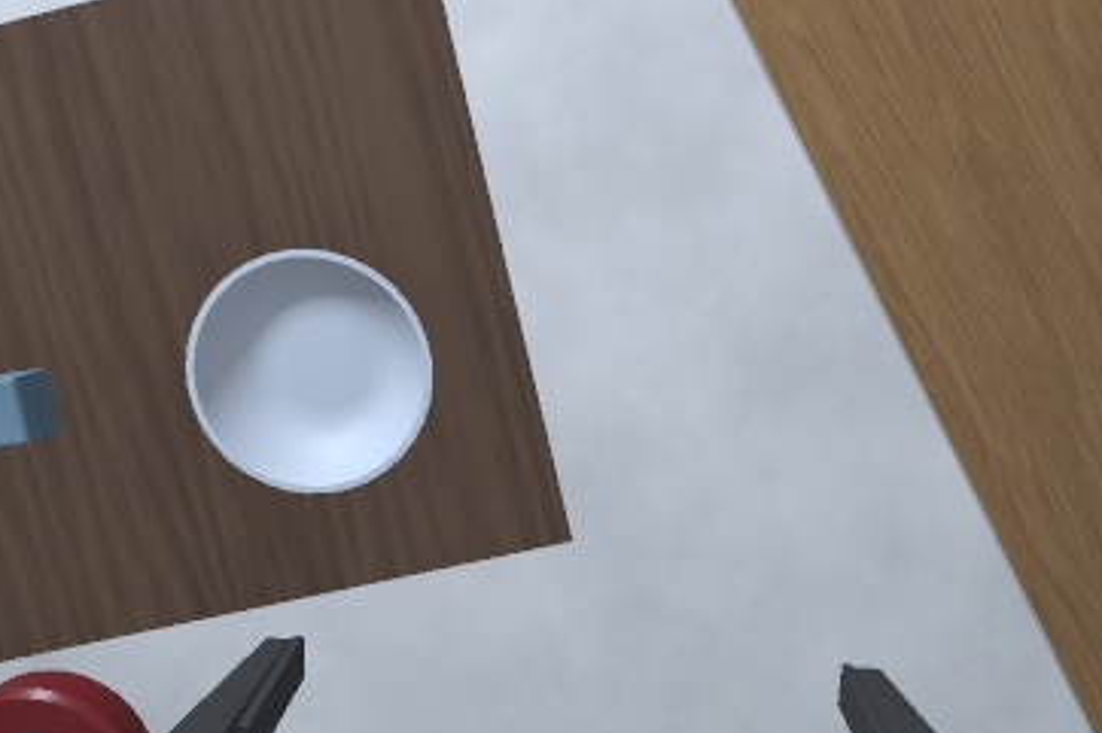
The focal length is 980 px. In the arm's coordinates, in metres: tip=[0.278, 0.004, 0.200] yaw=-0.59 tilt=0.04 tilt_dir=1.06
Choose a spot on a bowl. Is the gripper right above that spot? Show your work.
Bowl: at (308, 372)
Spot straight below the gripper: (586, 368)
Error right in the picture ≈ -0.116 m
Error up in the picture ≈ -0.006 m
Picture right, in the arm's axes = (cos(yaw), sin(yaw)) = (cos(-0.59), sin(-0.59)) = (0.831, -0.556)
Picture up, in the arm's axes = (-sin(yaw), cos(yaw)) = (0.556, 0.831)
Move = error right * picture right + error up * picture up = -0.116 * (0.831, -0.556) + (-0.006) * (0.556, 0.831) = (-0.100, 0.060) m
Goal = tip + move = (0.278, 0.004) + (-0.100, 0.060) = (0.178, 0.064) m
Distance to move = sqrt((-0.100)^2 + 0.060^2) = 0.117 m
Lined up (within 0.02 m)? 0.117 >= 0.02, so no
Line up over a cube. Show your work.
Cube: at (7, 409)
Spot straight below the gripper: (586, 368)
Error right in the picture ≈ -0.232 m
Error up in the picture ≈ -0.023 m
Picture right, in the arm's axes = (cos(yaw), sin(yaw)) = (cos(-0.59), sin(-0.59)) = (0.831, -0.556)
Picture up, in the arm's axes = (-sin(yaw), cos(yaw)) = (0.556, 0.831)
Move = error right * picture right + error up * picture up = -0.232 * (0.831, -0.556) + (-0.023) * (0.556, 0.831) = (-0.206, 0.110) m
Goal = tip + move = (0.278, 0.004) + (-0.206, 0.110) = (0.072, 0.114) m
Distance to move = sqrt((-0.206)^2 + 0.110^2) = 0.234 m
Lined up before moving (within 0.02 m)? 0.234 >= 0.02, so no
